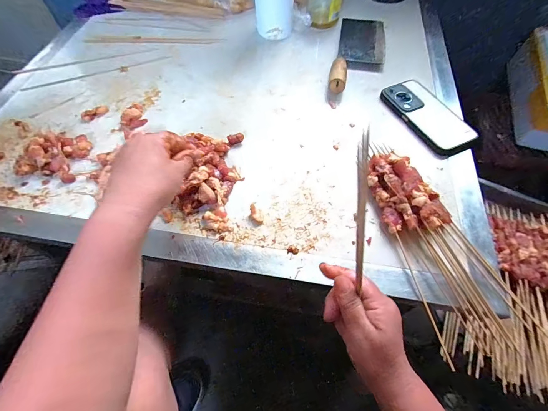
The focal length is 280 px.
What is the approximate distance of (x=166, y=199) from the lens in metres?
0.29

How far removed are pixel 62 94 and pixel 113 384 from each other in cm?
55.0

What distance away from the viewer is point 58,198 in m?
0.43

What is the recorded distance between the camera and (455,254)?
1.176 feet

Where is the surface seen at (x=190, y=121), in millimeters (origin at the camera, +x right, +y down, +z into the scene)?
(-149, -151, 503)

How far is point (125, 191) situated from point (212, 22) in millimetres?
566

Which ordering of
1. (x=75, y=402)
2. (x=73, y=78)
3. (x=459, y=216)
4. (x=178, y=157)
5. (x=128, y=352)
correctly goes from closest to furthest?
(x=75, y=402), (x=128, y=352), (x=178, y=157), (x=459, y=216), (x=73, y=78)

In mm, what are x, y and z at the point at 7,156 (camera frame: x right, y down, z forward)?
(-438, -80, 463)

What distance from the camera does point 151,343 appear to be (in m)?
0.36

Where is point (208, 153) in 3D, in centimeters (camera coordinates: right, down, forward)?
(-10.1, -7.9, 43.1)

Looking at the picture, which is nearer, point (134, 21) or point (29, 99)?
point (29, 99)

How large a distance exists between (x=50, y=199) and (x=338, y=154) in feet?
1.48

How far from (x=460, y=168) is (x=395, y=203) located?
0.15 m

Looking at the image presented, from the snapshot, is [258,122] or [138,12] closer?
[258,122]

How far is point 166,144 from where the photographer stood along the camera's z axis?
0.31 meters

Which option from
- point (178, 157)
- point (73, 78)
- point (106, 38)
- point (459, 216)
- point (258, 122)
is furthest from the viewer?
point (106, 38)

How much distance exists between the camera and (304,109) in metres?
0.52

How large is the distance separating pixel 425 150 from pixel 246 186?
29.8 centimetres

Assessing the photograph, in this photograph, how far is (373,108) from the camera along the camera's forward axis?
0.51m

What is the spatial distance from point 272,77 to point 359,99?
0.17m

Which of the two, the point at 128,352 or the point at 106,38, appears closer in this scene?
the point at 128,352

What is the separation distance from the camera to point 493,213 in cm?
54.5

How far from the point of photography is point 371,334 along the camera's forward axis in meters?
0.28
